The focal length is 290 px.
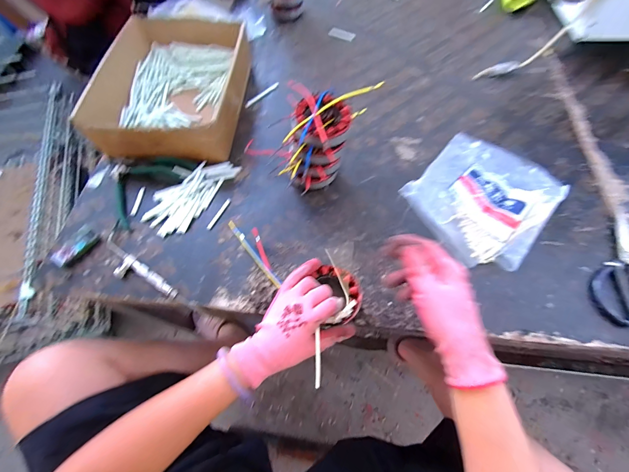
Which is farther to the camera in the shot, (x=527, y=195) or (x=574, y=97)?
(x=574, y=97)

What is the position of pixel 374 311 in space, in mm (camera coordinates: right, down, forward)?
(86, 108, 416)

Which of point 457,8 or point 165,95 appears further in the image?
point 457,8

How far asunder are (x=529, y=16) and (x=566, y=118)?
0.36 metres

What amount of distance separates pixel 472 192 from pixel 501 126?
0.703ft

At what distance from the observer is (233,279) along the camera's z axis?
44.0 centimetres

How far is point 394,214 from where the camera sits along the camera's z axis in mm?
491

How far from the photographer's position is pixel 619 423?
2.659ft

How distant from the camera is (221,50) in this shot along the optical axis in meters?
0.65

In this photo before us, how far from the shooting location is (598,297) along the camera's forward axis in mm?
413

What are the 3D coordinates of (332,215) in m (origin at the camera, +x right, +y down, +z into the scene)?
(0.031, -0.034, 0.490)

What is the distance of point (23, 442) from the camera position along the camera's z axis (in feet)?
1.19

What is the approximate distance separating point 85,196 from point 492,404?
66.5 centimetres

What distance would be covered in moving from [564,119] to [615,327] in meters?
0.41

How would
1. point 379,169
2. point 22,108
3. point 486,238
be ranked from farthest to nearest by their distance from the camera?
point 22,108
point 379,169
point 486,238

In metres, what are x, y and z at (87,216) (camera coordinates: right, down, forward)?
(-0.385, -0.034, 0.490)

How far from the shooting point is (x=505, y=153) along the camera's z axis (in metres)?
0.54

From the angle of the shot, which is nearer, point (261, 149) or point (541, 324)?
point (541, 324)

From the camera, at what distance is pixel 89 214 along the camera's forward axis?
1.617 feet

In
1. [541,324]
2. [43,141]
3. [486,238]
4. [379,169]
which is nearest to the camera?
[541,324]

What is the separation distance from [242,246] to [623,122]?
78.0cm

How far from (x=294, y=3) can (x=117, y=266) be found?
0.75m

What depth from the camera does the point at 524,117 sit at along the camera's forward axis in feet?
1.92
